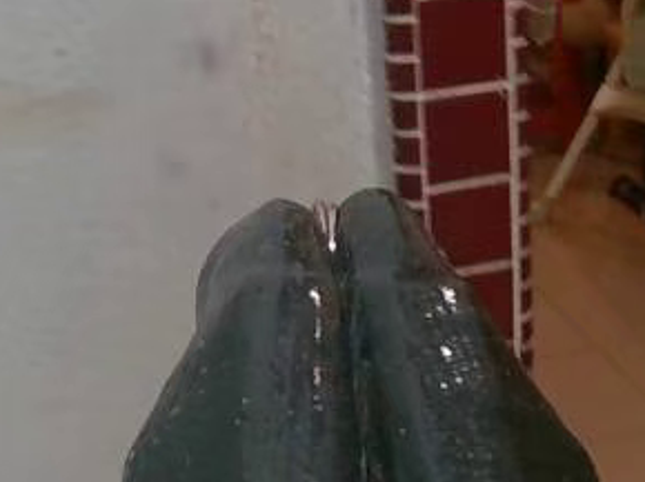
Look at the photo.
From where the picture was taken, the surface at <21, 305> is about 496 mm away.
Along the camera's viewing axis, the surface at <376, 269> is 79 mm out.
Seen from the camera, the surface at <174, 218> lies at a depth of 492 mm.
